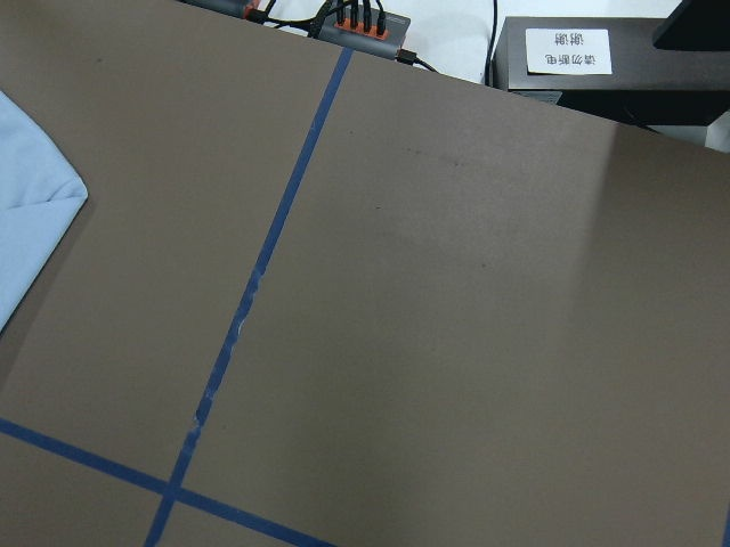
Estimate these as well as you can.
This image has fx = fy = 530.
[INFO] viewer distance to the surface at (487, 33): 23.4 inches.
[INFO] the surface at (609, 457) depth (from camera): 15.7 inches.
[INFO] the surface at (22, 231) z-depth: 17.8 inches.
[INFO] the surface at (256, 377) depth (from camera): 16.5 inches.
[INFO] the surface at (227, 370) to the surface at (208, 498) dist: 3.8 inches.
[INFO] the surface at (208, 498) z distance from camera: 15.8 inches.
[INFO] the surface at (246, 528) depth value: 15.5 inches.
